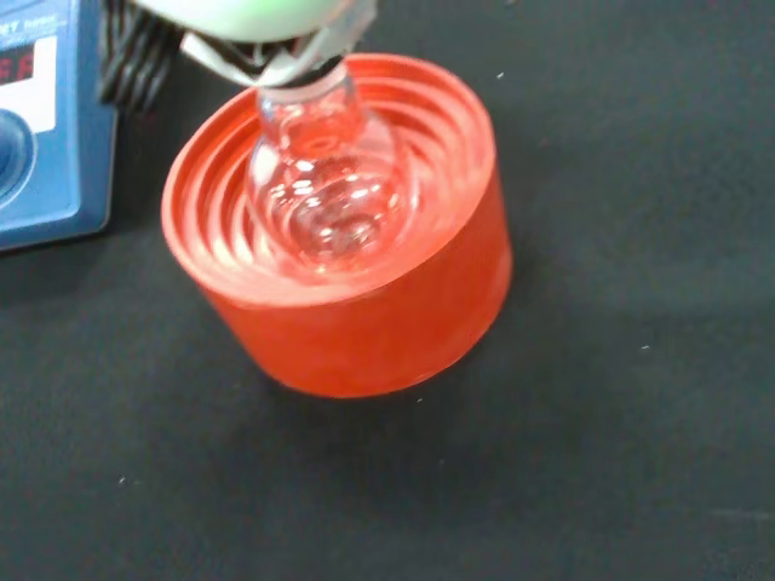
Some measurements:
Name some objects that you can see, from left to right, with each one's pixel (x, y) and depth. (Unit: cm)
blue electronic device: [57, 139]; 26.3 cm
red flask stand: [400, 326]; 19.1 cm

